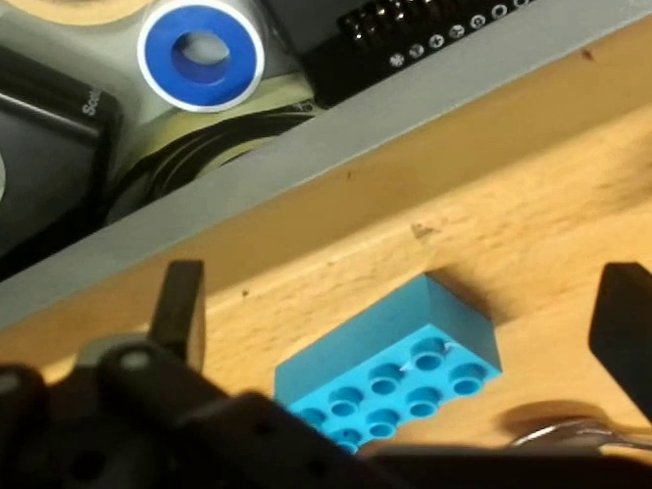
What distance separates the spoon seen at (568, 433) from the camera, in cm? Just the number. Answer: 30.4
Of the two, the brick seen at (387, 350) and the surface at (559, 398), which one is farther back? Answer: surface at (559, 398)
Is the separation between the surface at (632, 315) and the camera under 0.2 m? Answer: yes
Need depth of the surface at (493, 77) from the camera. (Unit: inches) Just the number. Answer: 10.0
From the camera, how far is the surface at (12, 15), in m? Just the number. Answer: 0.342
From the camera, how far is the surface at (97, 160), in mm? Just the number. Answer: 357
